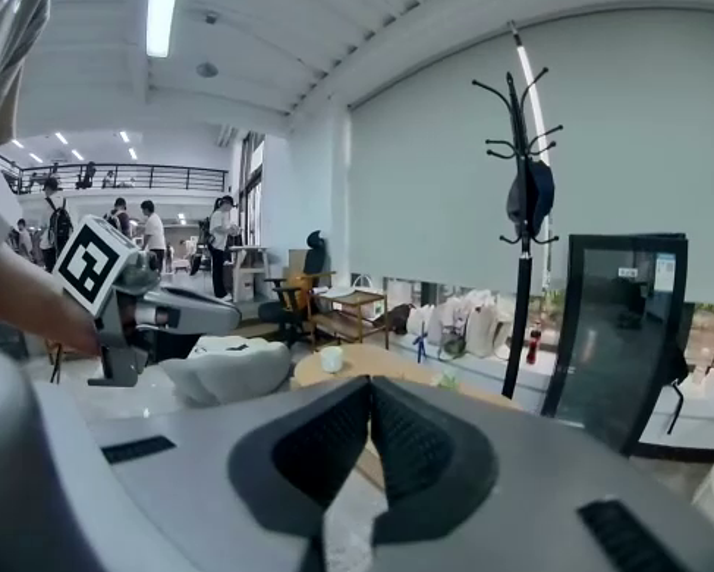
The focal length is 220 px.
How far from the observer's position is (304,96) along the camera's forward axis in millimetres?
2185

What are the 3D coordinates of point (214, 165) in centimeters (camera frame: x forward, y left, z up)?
(636.3, 502.3, 406.9)

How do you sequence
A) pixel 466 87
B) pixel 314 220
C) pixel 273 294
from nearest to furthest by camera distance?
pixel 466 87
pixel 314 220
pixel 273 294

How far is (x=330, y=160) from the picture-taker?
2036 mm

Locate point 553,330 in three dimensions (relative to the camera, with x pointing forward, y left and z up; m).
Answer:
(1.041, -1.173, -0.297)

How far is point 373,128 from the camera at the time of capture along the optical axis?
1.82 metres

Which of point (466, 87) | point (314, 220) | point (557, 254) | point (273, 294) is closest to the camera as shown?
point (557, 254)

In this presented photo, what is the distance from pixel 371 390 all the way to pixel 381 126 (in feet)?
7.36

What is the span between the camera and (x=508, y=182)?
105.9cm

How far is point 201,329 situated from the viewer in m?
0.20

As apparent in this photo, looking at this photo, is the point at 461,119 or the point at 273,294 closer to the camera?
the point at 461,119

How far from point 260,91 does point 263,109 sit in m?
0.39

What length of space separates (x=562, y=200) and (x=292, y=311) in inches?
84.34

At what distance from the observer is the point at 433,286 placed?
5.349 ft

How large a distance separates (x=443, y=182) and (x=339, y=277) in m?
1.36

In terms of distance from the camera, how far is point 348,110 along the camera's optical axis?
2036mm

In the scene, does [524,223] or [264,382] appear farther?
[264,382]

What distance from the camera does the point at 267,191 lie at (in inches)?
139.22

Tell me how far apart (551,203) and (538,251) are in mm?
570

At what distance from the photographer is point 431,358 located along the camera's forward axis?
141.5 centimetres

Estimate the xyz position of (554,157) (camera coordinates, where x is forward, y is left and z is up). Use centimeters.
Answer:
(81.9, -108.1, 68.9)

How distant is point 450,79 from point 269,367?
245.3 centimetres

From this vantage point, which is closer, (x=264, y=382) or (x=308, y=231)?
(x=264, y=382)
